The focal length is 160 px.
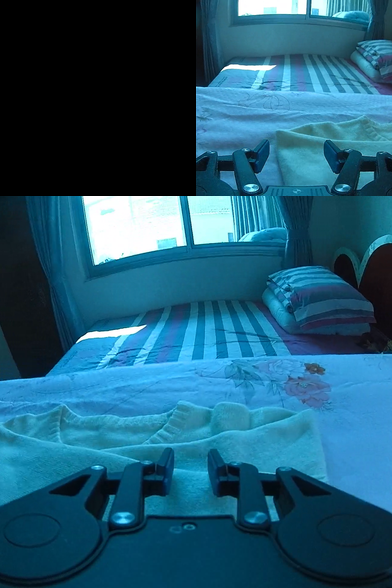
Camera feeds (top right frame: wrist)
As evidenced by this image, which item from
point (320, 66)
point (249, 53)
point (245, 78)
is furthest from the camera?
point (249, 53)

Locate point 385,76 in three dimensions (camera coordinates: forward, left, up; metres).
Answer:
(1.096, -0.738, 0.183)

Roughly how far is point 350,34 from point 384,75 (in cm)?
77.6

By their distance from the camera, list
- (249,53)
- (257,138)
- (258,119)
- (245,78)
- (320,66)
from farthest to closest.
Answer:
(249,53), (320,66), (245,78), (258,119), (257,138)

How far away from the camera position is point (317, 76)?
1202 mm

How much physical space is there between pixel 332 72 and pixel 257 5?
1.18 metres

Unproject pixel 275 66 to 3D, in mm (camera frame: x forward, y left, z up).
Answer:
(1374, 169, 282)

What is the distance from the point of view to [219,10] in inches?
54.72

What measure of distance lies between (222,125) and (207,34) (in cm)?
153.9

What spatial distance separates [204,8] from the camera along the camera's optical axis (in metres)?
1.24

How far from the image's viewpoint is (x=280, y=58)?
5.272ft

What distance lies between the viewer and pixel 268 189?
0.06 m

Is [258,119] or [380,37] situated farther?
[380,37]

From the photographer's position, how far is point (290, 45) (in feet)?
5.54

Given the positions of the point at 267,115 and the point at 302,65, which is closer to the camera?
the point at 267,115

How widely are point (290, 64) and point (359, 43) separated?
0.82 meters

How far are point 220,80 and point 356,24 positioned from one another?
1.57m

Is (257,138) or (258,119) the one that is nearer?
(257,138)

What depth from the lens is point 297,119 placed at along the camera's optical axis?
0.28 m

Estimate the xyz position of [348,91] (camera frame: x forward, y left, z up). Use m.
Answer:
(0.989, -0.362, 0.046)

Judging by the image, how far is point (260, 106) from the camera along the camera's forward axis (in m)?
0.31

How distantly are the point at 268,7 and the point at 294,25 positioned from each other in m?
0.40

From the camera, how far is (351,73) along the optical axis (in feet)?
4.30
